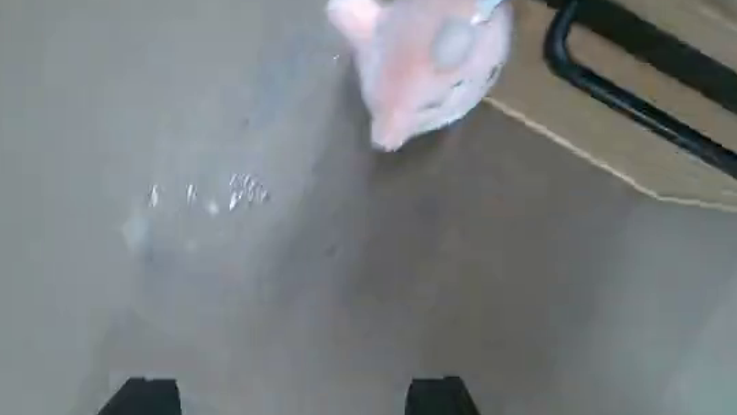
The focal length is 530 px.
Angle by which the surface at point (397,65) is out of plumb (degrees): 35
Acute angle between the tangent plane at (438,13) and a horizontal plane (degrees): 45
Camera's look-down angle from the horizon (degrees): 80
